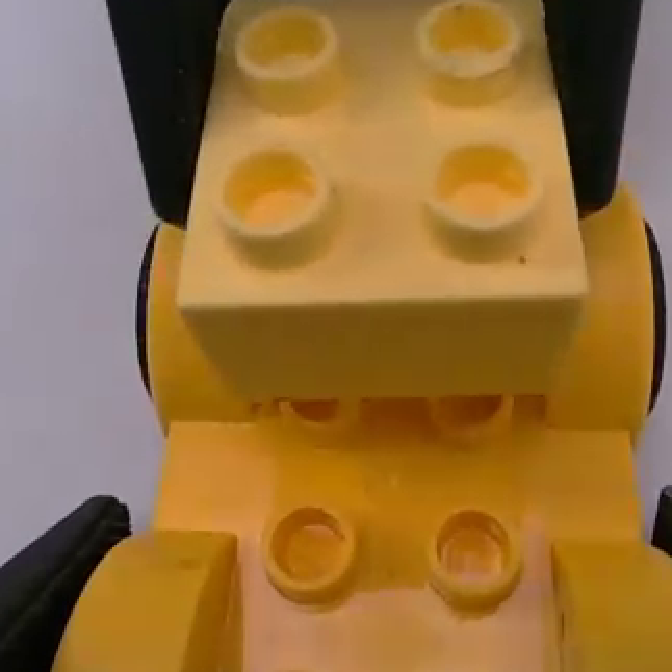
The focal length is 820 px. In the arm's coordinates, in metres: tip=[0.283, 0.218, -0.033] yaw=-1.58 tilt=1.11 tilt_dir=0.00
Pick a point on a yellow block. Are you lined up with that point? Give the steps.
Yellow block: at (385, 242)
Spot straight below the gripper: (387, 539)
Offset right in the image ≈ 0.001 m
Offset up in the image ≈ 0.010 m
Image right, in the arm's axes = (cos(yaw), sin(yaw)) = (cos(-1.58), sin(-1.58)) = (-0.009, -1.000)
Image up, in the arm's axes = (-sin(yaw), cos(yaw)) = (1.000, -0.009)
Move = offset right · image right + offset up · image up = 0.001 · (-0.009, -1.000) + 0.010 · (1.000, -0.009) = (0.010, -0.001) m
Goal = tip + move = (0.283, 0.218) + (0.010, -0.001) = (0.293, 0.217) m
Length of the move = √(0.010² + (-0.001)²) = 0.010 m
Lined up (within 0.02 m)? 0.010 < 0.02, so yes
